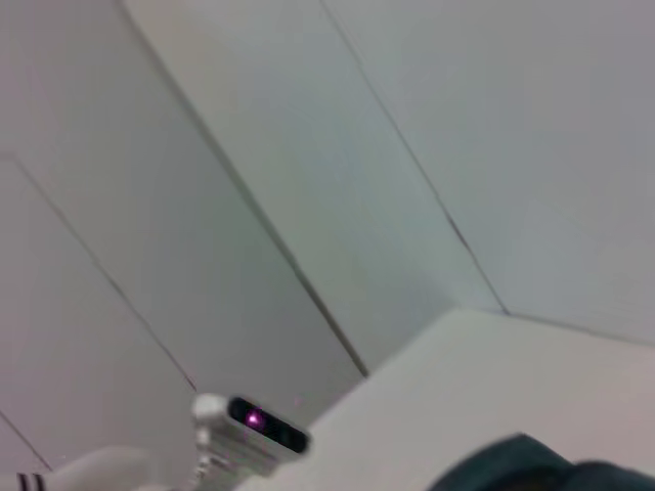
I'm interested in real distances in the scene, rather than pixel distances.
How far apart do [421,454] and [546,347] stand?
0.617 ft

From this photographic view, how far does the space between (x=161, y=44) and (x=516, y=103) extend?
0.945m

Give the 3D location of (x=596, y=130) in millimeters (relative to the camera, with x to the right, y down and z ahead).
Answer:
(204, -92, 488)

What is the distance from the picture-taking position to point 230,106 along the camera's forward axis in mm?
1141

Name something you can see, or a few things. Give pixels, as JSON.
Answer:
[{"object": "bag", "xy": [532, 465]}]

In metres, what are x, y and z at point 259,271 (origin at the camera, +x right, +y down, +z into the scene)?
(-0.177, 0.054, 1.463)

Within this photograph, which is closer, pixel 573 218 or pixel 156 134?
pixel 573 218

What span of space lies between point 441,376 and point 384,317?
36.0 centimetres

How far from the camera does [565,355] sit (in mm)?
681

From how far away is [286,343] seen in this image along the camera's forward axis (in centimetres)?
150.4

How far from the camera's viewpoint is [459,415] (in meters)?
0.697

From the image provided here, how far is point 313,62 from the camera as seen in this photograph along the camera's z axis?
755 mm

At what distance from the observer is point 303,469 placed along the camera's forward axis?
2.541 ft

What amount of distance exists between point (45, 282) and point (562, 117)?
47.12 inches

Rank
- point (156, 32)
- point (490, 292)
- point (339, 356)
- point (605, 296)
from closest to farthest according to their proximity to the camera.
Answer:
1. point (605, 296)
2. point (490, 292)
3. point (156, 32)
4. point (339, 356)

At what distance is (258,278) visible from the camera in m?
1.465

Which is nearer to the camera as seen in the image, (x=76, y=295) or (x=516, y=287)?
(x=516, y=287)

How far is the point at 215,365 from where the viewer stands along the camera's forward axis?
58.02 inches
